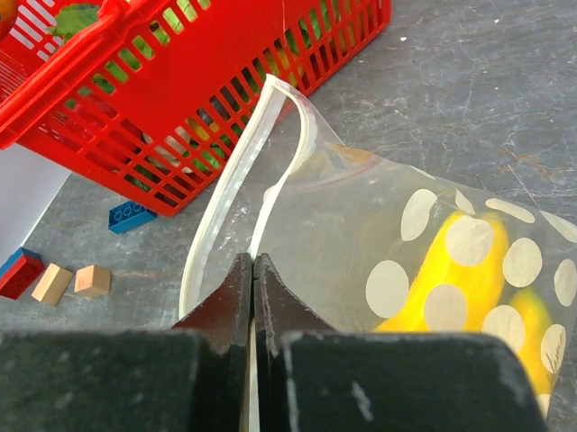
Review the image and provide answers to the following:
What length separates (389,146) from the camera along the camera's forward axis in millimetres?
424

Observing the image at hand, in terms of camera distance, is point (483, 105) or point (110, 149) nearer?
point (110, 149)

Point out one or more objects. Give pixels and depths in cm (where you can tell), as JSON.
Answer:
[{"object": "zip-top bag", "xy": [346, 207], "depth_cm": 20.0}, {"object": "zipper", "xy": [224, 196]}]

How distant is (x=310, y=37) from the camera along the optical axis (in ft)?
1.40

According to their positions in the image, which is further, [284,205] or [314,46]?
[314,46]

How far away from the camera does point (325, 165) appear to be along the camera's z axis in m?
0.18

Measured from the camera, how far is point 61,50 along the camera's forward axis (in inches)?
10.89

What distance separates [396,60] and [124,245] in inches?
16.29

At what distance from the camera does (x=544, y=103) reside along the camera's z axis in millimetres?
383

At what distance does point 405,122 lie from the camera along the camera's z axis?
0.43 meters

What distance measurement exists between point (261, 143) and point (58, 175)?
23.92 inches

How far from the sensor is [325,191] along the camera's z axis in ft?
0.61

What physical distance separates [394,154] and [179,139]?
22.5cm

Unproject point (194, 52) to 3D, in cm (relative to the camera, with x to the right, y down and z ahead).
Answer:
(-8.6, -14.9, 34.9)

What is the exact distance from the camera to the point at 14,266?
1.721ft

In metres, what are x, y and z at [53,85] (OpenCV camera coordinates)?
(-0.178, -0.099, 0.280)

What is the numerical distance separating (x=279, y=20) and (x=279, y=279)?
34.8cm

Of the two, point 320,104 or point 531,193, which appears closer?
point 531,193
